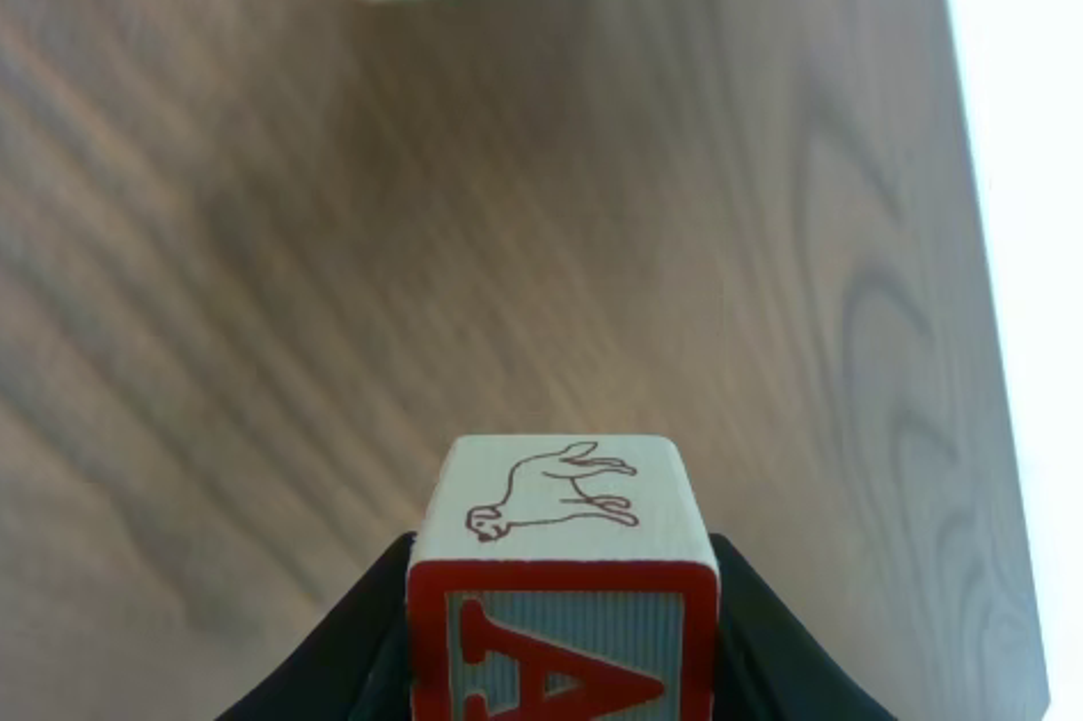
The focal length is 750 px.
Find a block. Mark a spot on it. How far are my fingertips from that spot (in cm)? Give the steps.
Where the fingertips would meet: pixel (547, 573), depth ≈ 9.5 cm
Block: pixel (562, 571), depth ≈ 7.0 cm
Ahead = object depth - fingertip depth = 7.0 - 9.5 = -2.5 cm
Right of the fingertips ≈ 0.2 cm
Down from the fingertips ≈ -0.9 cm
Distance = sqrt(ahead^2 + right^2 + down^2) = sqrt((-2.5)^2 + 0.2^2 + (-0.9)^2) = 2.7 cm
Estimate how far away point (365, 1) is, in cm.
16.3
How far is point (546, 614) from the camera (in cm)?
7.0
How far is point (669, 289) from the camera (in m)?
0.249
